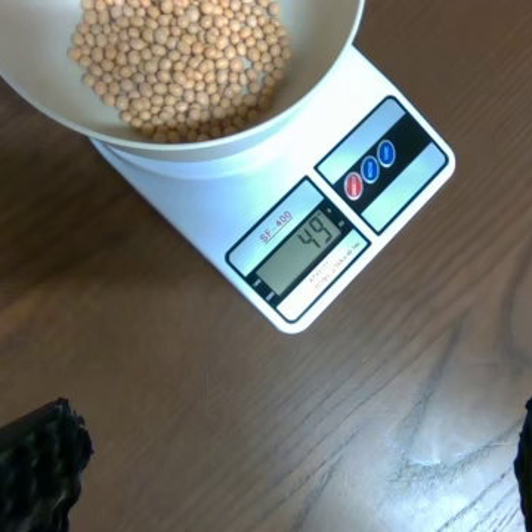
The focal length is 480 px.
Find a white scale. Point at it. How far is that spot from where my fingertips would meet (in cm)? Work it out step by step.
Where the fingertips would meet: pixel (302, 436), depth ≈ 9.5 cm
White scale: pixel (308, 200), depth ≈ 27.6 cm
Ahead = object depth − fingertip depth = 27.6 − 9.5 = 18.1 cm
Right of the fingertips ≈ 0.2 cm
Down from the fingertips ≈ -7.2 cm
Straight-line distance = √(ahead² + right² + down²) = √(18.1² + 0.2² + (-7.2)²) = 19.5 cm
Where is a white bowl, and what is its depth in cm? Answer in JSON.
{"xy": [22, 28], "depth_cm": 21.8}
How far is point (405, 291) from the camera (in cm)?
29.6
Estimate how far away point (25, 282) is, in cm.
27.3
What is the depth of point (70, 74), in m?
0.243
